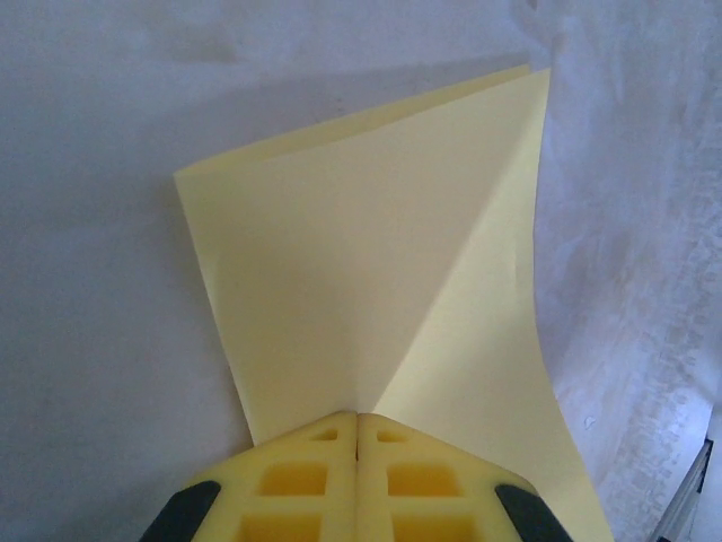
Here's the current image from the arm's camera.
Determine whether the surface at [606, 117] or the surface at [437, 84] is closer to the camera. the surface at [437, 84]
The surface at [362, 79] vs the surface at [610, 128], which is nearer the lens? the surface at [362, 79]
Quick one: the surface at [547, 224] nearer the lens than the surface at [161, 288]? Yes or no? no
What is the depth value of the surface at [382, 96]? 0.082 m
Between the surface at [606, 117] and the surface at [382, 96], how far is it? 0.110 m
